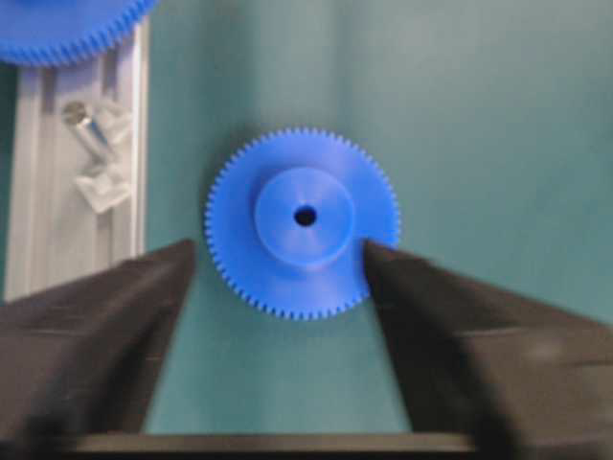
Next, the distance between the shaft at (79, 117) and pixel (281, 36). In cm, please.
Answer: 14.3
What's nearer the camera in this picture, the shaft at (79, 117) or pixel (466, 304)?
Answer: pixel (466, 304)
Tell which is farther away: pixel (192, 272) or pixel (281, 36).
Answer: pixel (281, 36)
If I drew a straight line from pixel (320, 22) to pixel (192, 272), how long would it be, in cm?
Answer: 23.8
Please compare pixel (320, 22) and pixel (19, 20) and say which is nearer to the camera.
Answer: pixel (19, 20)
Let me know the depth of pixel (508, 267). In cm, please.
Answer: 32.6
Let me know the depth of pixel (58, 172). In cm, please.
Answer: 32.5
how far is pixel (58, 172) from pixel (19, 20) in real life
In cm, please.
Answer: 7.8
